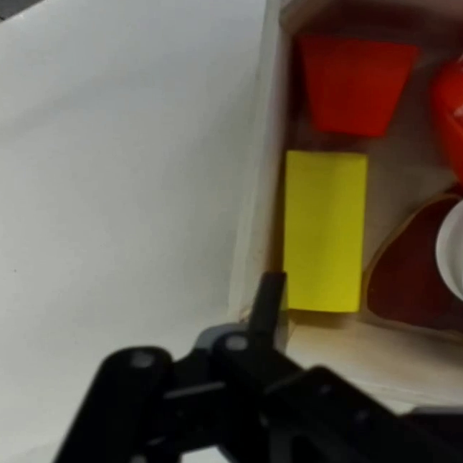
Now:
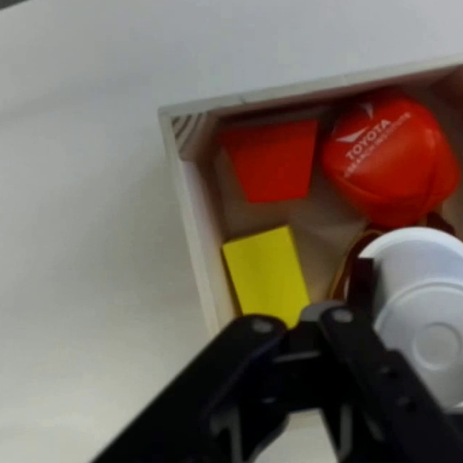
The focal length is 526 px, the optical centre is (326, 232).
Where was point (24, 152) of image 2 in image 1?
[76, 148]
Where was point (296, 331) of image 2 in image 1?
on the gripper
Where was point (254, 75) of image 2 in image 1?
hidden
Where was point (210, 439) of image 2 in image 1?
on the gripper
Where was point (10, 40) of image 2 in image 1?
[54, 28]
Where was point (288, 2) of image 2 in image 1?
out of view
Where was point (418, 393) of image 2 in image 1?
on the gripper
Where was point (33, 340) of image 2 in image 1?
[98, 347]
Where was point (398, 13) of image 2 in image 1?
out of view
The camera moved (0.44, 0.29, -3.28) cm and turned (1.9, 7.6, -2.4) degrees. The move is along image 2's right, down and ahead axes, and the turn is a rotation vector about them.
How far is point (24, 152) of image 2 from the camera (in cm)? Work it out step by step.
Same point in image 1: (76, 148)
Lens distortion: small
With the camera's turn undone = (76, 148) rotated by (-1.9, -7.6, 2.4) degrees = (-10, 147)
Shift in x = -10 − 24 = -34 px
Pixels from centre = -10 − 326 = -336 px
Depth = (focal length × move right − pixels from centre × move ahead) ÷ shift = (526 × 0.44 − (-336) × (-3.28)) ÷ (-34) = (231.44 − 1102.08) ÷ (-34) = -870.64 ÷ (-34) = 25.6 cm
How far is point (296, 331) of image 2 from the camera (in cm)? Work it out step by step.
Same point in image 1: it moves with the camera, so can't triangulate
Depth by eye ≈ 12.8 cm
